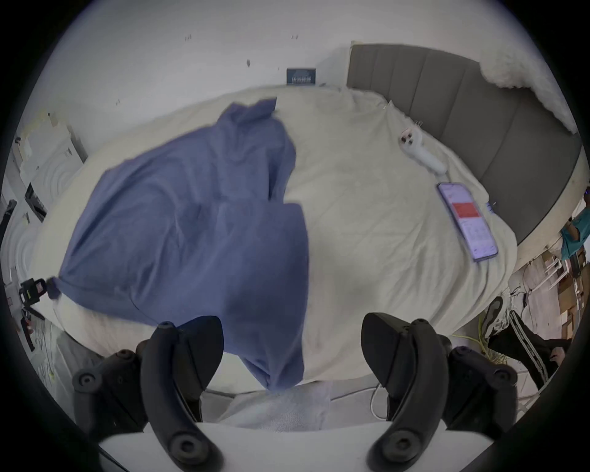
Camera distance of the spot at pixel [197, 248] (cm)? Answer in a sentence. Measured from the camera, the spot at pixel [197, 248] is 19.5 centimetres away.
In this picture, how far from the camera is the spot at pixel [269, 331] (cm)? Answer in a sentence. In this image, the depth of the spot at pixel [269, 331] is roughly 14.9 centimetres.
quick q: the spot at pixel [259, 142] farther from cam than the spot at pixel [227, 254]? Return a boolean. True
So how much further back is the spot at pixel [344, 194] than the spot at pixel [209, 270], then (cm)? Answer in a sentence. The distance from the camera to the spot at pixel [344, 194] exceeds that to the spot at pixel [209, 270] by 6.0 centimetres.
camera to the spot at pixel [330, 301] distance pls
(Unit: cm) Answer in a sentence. From the viewpoint of this photo, the spot at pixel [330, 301] is 16.8 centimetres away.
